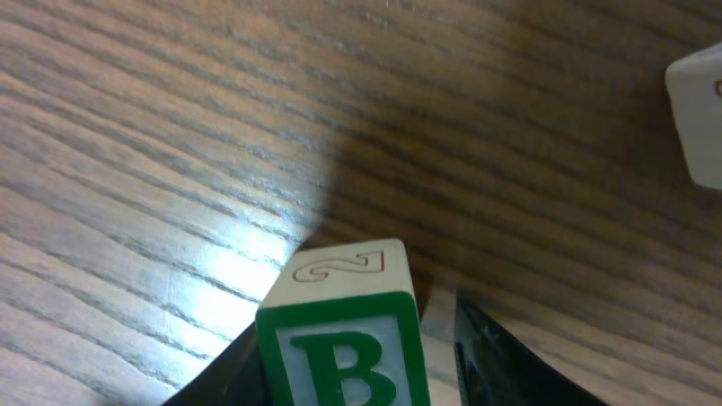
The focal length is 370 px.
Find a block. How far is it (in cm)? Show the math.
Location: (336, 316)
Endpoints: (259, 342), (417, 321)
Apparent size = √((417 − 259)² + (342 − 321)²) = 159 px
True size ≈ 3.0 cm
Distance from the camera = focal length × true size ÷ apparent size = 370 × 3.0 ÷ 159 = 7.0 cm
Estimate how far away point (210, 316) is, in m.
0.103
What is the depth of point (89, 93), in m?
0.092
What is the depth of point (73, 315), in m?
0.106
